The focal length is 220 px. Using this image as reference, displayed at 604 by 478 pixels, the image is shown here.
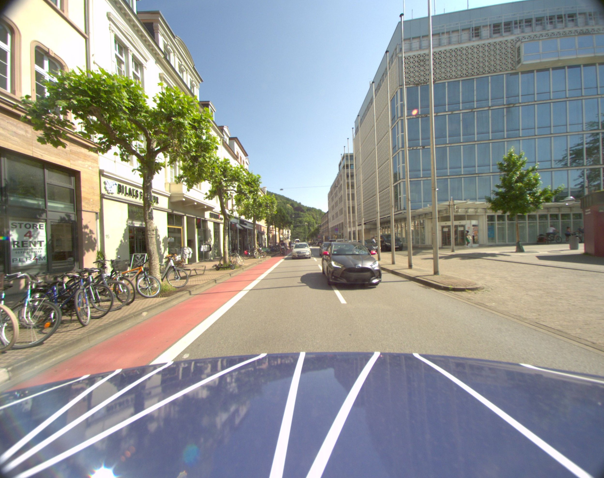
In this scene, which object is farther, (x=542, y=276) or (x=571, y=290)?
(x=542, y=276)

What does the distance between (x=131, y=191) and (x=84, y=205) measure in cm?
286

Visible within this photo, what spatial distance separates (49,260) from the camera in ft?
26.9

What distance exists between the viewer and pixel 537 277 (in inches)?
318

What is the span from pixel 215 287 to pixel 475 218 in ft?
86.1

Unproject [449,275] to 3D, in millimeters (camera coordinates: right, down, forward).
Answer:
(6318, 1551, 9388)

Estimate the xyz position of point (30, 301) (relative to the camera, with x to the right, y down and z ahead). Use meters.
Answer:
(-4.43, 1.02, 3.61)

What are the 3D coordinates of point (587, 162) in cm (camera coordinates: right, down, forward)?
(3468, -929, 2668)

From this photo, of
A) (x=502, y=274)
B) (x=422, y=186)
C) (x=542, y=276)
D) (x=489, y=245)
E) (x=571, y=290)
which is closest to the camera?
(x=571, y=290)

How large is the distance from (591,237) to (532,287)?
30.6 feet

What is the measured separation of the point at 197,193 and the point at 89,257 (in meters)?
9.40

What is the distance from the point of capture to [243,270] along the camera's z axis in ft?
44.0

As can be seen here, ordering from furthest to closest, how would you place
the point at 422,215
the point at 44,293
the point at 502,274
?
the point at 422,215 → the point at 502,274 → the point at 44,293

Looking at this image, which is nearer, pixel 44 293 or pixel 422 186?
pixel 44 293

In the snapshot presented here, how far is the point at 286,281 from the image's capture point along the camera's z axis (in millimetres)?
9168

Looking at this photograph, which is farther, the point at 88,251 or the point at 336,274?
the point at 88,251

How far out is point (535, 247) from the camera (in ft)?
63.7

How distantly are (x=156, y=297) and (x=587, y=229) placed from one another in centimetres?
2092

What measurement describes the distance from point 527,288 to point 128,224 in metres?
17.1

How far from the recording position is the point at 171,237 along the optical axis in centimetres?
1705

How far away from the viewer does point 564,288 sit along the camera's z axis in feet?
21.5

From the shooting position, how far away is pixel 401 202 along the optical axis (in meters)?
29.6

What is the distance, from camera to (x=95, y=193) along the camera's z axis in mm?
9884
